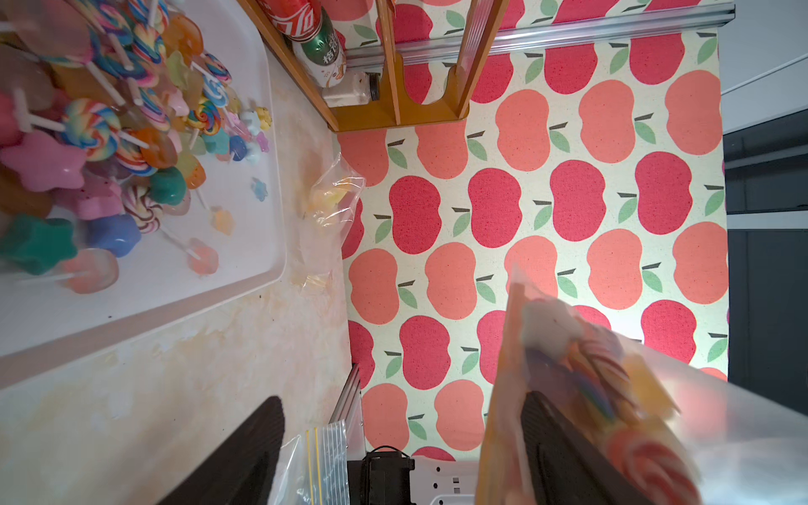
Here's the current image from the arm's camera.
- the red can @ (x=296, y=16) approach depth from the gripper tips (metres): 0.32
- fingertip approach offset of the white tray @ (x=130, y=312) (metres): 0.07
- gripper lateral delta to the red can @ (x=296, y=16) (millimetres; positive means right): -111
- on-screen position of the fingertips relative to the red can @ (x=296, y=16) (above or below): below
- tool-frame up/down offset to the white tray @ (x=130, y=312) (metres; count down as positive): 0.02
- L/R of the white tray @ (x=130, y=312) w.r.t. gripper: left
